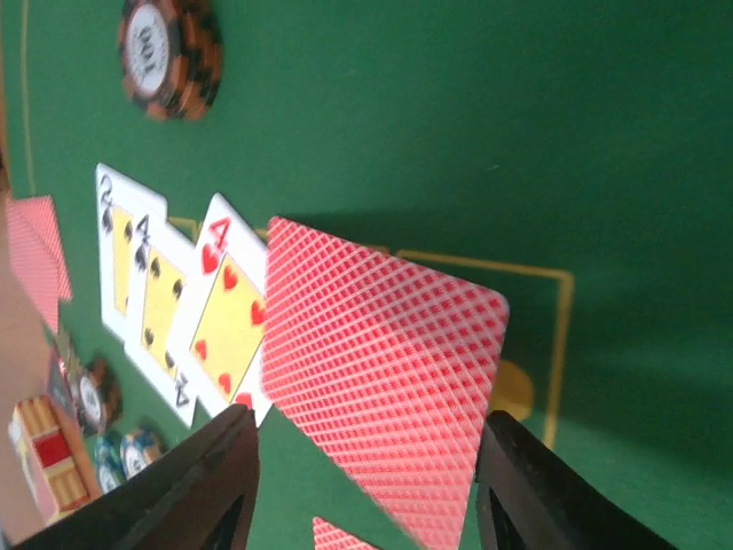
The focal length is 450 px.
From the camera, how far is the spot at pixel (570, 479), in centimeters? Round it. 6 cm.
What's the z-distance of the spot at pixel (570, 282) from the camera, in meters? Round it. 0.09 m.
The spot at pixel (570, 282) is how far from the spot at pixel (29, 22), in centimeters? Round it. 29 cm.
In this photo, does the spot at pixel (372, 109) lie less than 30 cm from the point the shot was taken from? Yes.
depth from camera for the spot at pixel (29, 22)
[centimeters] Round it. 23 cm.
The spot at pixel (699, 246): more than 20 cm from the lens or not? No.
